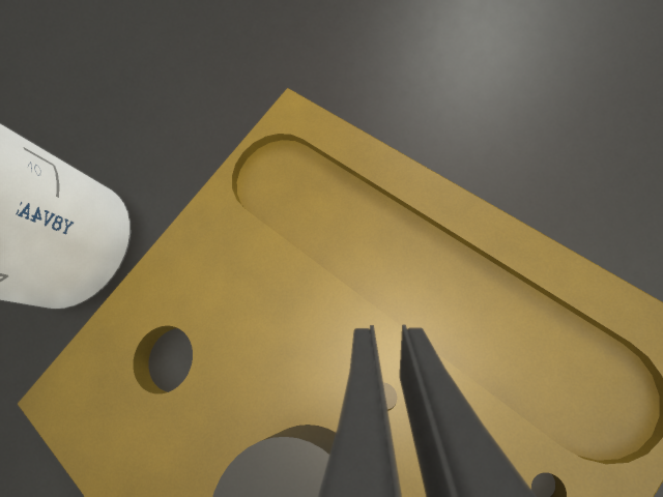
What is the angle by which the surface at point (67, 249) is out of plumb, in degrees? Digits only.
0
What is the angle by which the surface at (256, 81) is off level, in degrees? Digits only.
0
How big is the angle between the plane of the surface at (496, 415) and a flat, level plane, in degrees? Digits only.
0
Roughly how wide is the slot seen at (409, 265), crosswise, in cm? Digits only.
4.2
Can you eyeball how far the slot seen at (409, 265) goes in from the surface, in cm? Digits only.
0.6
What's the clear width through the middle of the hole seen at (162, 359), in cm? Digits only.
2.8
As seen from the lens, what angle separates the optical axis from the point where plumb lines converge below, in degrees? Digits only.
21
